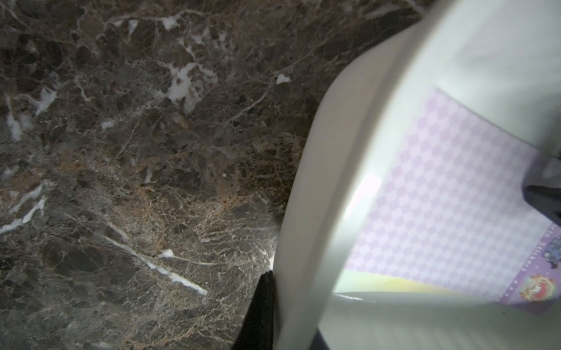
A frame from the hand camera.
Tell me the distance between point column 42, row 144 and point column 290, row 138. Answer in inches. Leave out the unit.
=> 7
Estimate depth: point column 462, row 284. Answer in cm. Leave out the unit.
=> 15
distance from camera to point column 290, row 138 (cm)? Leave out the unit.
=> 13
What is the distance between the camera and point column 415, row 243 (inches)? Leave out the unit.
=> 5
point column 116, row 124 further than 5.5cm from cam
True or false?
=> true
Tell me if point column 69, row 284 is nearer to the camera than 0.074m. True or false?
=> false
